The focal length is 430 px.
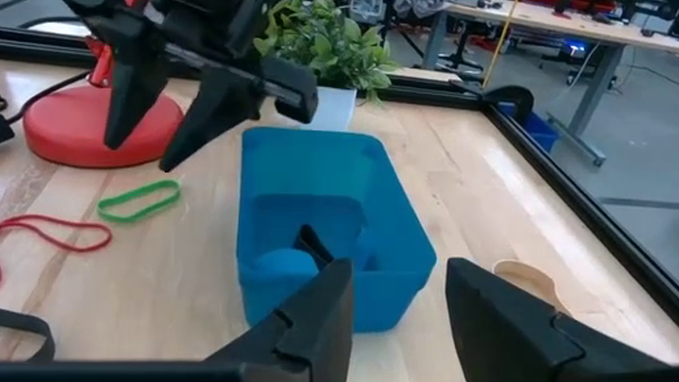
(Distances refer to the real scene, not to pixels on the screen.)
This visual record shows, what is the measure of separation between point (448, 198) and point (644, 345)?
0.219 m

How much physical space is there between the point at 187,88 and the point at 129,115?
0.315 m

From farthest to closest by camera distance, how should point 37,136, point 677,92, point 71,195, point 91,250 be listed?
1. point 677,92
2. point 37,136
3. point 71,195
4. point 91,250

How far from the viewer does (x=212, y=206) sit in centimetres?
39.2

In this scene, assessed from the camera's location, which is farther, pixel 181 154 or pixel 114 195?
pixel 114 195

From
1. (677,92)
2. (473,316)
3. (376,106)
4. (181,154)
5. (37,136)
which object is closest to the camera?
(473,316)

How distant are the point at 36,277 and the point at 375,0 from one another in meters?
2.111

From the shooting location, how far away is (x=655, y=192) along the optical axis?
2.455 m

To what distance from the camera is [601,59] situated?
2639 mm

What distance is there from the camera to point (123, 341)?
267 millimetres

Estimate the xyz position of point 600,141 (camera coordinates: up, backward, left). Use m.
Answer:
(0.357, -2.993, -1.887)

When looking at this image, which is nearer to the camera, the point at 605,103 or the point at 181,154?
the point at 181,154

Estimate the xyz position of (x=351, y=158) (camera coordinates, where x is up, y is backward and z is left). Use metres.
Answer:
(0.031, -0.415, -0.012)

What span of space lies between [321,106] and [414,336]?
0.970 feet

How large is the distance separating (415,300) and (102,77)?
14.32 inches

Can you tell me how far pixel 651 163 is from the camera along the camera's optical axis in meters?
2.798

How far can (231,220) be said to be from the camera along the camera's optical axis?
381 mm

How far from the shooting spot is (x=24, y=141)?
433 mm

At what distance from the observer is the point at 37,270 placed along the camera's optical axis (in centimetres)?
30.3

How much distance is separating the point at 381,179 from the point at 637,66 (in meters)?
6.150

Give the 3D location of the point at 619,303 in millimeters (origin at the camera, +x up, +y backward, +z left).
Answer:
(-100, -361, -247)

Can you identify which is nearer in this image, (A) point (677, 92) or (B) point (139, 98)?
(B) point (139, 98)

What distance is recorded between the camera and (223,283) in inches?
12.53
